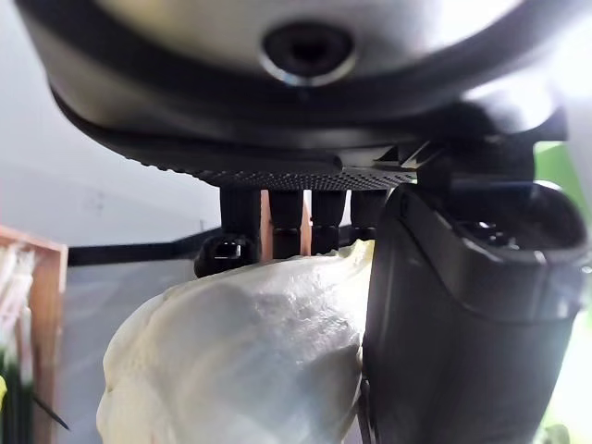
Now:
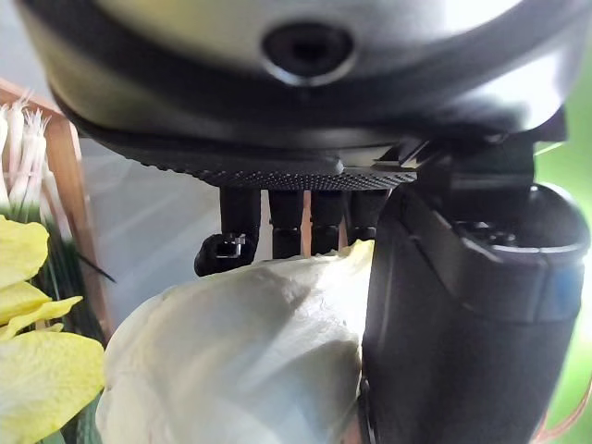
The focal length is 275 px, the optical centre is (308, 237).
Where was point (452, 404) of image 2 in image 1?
on the gripper
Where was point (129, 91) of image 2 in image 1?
on the gripper
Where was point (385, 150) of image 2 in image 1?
on the gripper
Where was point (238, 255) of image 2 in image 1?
on the gripper
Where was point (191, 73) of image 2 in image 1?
on the gripper
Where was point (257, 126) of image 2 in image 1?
on the gripper
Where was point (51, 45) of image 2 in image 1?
on the gripper
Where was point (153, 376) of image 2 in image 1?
moved
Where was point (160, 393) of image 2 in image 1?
moved
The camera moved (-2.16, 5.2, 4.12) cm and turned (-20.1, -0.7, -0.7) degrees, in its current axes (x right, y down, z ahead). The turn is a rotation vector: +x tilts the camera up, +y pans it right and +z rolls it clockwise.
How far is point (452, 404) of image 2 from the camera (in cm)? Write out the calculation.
Same point in image 1: it moves with the camera, so can't triangulate
Estimated depth: about 4.7 cm
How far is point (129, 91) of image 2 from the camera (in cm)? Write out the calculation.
Same point in image 1: it moves with the camera, so can't triangulate
Estimated depth: about 4.2 cm
